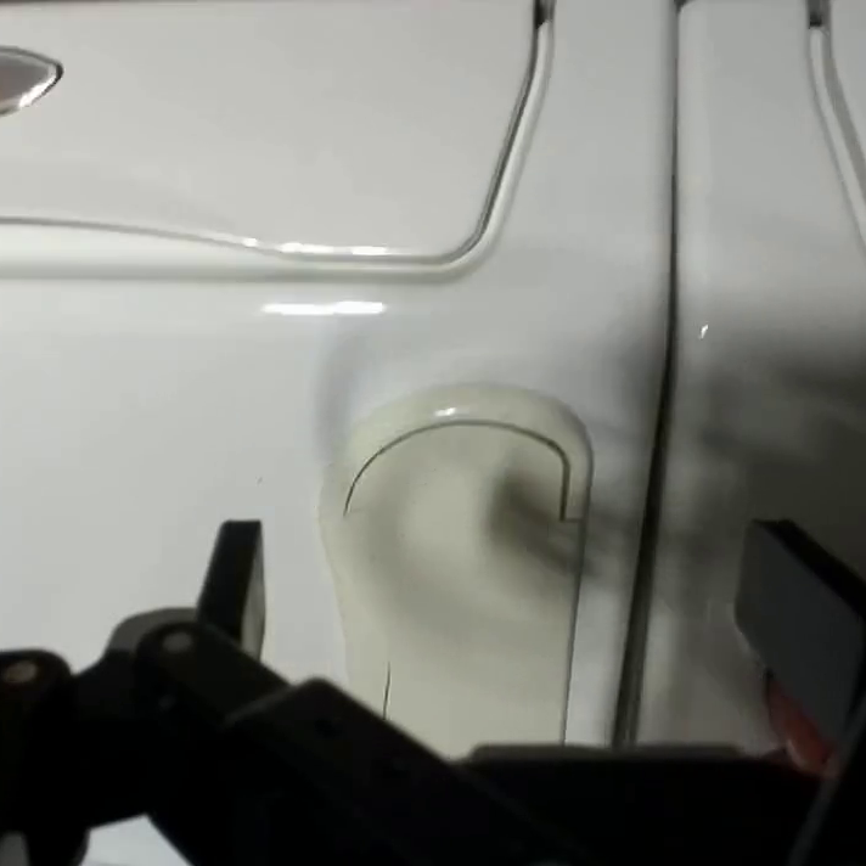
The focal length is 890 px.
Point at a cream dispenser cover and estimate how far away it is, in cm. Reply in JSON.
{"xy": [461, 608], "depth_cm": 47.7}
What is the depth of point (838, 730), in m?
0.13
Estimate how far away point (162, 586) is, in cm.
50.9
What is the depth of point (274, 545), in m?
0.48
